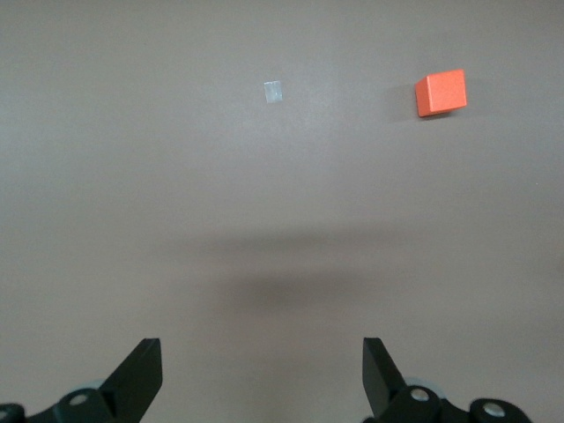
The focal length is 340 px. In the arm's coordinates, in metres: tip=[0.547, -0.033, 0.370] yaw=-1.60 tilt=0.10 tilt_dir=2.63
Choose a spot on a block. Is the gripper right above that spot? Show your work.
Block: at (441, 92)
Where the gripper would land: (289, 212)
Error right in the image: about 0.206 m
Error up in the image: about 0.168 m
Image right, in the arm's axes = (cos(yaw), sin(yaw)) = (cos(-1.60), sin(-1.60)) = (-0.029, -1.000)
Image up, in the arm's axes = (-sin(yaw), cos(yaw)) = (1.000, -0.029)
Move = error right * image right + error up * image up = 0.206 * (-0.029, -1.000) + 0.168 * (1.000, -0.029) = (0.162, -0.211) m
Target = tip + move = (0.547, -0.033) + (0.162, -0.211) = (0.709, -0.244) m
Length of the move = sqrt(0.162^2 + (-0.211)^2) = 0.266 m
Lined up (within 0.02 m)? 0.266 >= 0.02, so no
